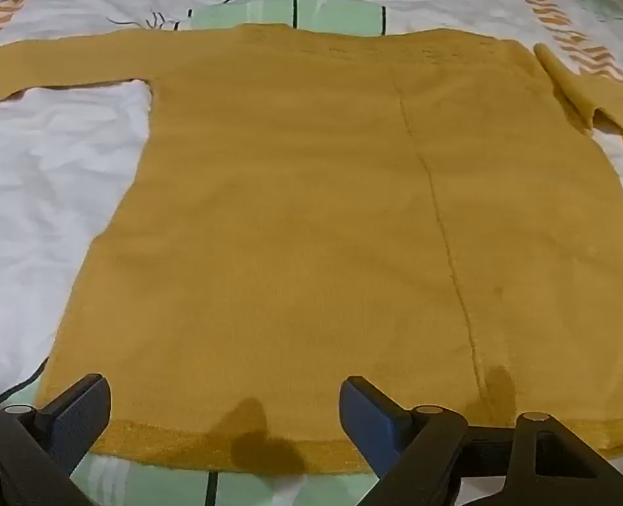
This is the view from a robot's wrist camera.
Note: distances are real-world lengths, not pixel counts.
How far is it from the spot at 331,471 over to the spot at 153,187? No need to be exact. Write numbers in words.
Two hundred two millimetres.
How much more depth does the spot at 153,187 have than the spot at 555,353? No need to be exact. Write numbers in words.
Sixty-three millimetres.
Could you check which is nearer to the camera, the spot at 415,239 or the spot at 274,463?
The spot at 274,463.
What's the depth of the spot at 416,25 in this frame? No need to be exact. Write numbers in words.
Five hundred eight millimetres.
